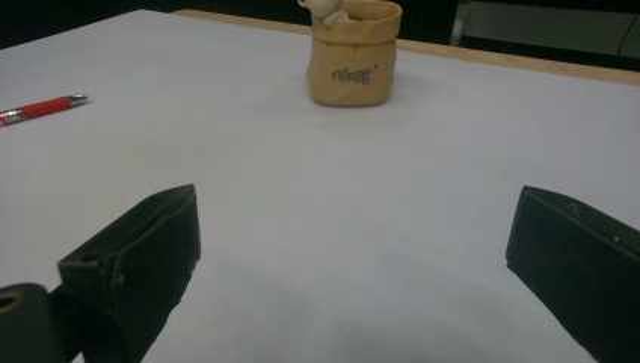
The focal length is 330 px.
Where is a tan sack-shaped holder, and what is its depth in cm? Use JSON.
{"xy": [352, 64], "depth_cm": 27.7}
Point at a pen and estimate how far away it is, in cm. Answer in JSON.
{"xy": [17, 115], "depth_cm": 30.5}
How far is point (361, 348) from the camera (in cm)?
14.6
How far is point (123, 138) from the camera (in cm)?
28.3
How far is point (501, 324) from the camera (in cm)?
15.1
